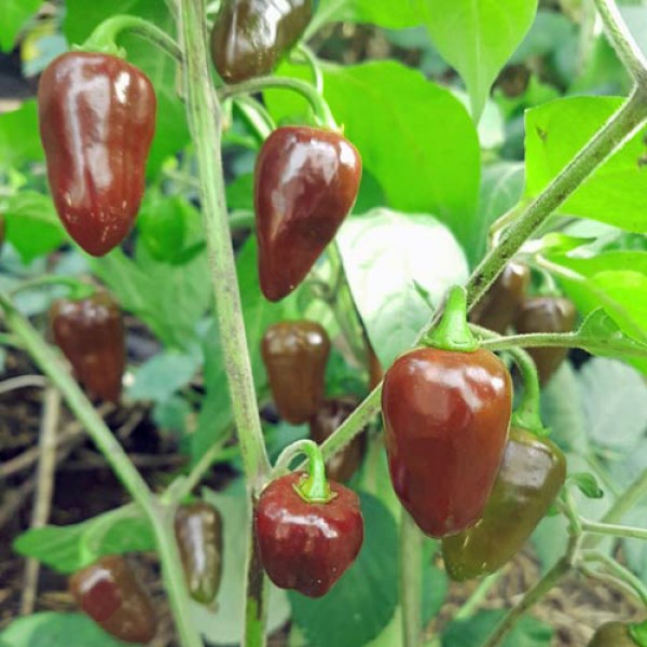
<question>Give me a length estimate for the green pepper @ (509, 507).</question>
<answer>4.4 cm</answer>
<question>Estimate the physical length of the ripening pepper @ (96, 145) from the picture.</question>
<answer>5.1 cm</answer>
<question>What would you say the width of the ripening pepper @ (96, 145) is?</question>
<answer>2.7 cm</answer>
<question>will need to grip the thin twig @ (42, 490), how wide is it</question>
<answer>0.9 cm</answer>
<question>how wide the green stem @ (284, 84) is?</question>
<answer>0.3 cm</answer>
